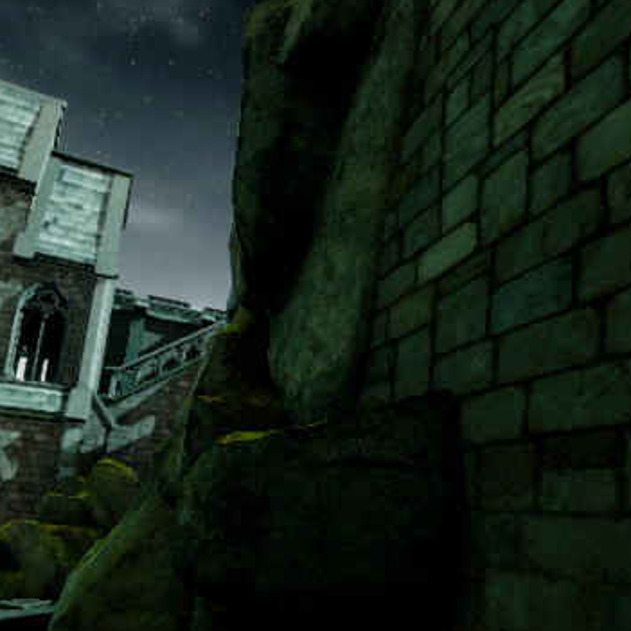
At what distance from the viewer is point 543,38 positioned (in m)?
4.93

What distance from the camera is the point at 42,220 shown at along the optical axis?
27.1 metres

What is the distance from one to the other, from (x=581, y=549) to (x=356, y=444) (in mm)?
2279

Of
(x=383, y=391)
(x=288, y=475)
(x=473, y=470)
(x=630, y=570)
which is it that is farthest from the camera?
(x=383, y=391)

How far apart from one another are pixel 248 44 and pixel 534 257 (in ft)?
23.7

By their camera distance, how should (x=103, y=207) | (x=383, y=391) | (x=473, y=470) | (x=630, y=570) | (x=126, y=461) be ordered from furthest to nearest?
1. (x=103, y=207)
2. (x=126, y=461)
3. (x=383, y=391)
4. (x=473, y=470)
5. (x=630, y=570)

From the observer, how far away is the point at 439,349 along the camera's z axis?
5374 millimetres

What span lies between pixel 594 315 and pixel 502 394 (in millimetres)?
997

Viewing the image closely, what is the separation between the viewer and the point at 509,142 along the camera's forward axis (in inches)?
199

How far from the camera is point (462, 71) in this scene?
6.18m

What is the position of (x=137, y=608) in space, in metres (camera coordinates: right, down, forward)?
(-3.15, 5.29, 10.02)

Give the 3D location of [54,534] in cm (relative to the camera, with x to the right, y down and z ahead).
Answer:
(-829, 718, 1859)

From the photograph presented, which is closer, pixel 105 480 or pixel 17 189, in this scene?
pixel 105 480

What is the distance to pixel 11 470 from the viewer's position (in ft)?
74.7

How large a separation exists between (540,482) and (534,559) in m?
0.52

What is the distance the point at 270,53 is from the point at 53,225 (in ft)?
67.5

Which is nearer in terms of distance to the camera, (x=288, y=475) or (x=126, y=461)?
(x=288, y=475)

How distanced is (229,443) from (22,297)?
2265 centimetres

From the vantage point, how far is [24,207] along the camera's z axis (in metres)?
26.6

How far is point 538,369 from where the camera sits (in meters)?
4.01

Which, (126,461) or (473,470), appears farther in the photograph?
(126,461)

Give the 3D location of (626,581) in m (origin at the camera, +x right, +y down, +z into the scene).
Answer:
(1.75, 1.49, 2.89)

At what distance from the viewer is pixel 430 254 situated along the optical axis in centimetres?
597
